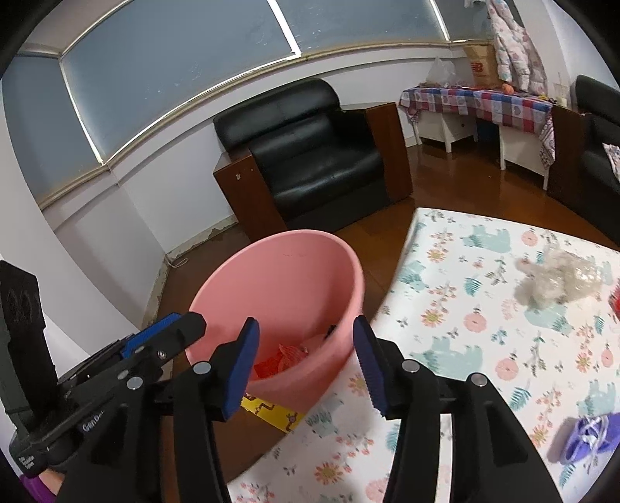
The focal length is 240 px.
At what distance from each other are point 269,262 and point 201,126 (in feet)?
4.851

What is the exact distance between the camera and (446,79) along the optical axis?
1.149m

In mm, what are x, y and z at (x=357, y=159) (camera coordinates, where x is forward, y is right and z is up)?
(1006, 221, 473)

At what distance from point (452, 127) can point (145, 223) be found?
8.319 feet

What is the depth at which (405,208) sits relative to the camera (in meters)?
1.153

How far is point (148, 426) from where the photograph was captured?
49 millimetres

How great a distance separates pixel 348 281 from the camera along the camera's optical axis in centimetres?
27.1

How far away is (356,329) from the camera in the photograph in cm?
11.6

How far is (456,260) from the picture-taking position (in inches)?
9.15

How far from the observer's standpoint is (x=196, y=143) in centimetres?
135.6

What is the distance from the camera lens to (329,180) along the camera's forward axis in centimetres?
99.3

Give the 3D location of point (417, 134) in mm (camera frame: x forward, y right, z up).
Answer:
(1723, 962, 1132)

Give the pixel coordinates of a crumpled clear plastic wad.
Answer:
(557, 278)

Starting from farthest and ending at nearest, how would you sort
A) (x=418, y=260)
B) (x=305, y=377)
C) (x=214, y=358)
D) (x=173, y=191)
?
(x=173, y=191) > (x=418, y=260) > (x=305, y=377) > (x=214, y=358)

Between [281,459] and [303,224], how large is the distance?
3.315ft

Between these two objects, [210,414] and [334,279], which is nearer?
[210,414]

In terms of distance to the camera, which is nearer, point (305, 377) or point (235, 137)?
point (305, 377)

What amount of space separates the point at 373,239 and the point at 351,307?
90.7 centimetres

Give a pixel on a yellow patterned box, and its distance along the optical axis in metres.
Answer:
(273, 411), 0.367 metres
